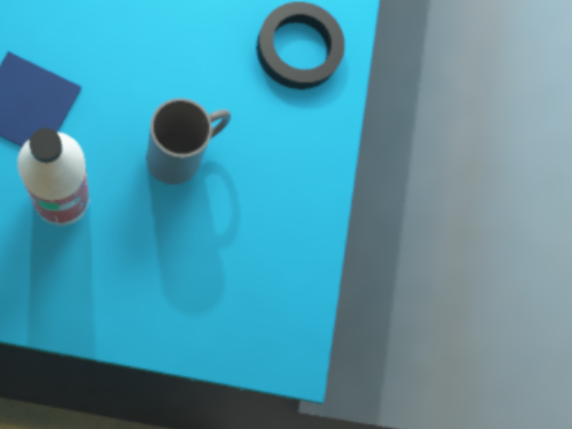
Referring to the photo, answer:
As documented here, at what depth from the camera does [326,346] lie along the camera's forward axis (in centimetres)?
88.5

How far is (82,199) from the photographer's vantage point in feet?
2.597

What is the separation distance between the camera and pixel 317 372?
34.47 inches

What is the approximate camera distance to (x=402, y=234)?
1186 mm

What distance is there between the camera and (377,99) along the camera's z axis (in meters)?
1.486
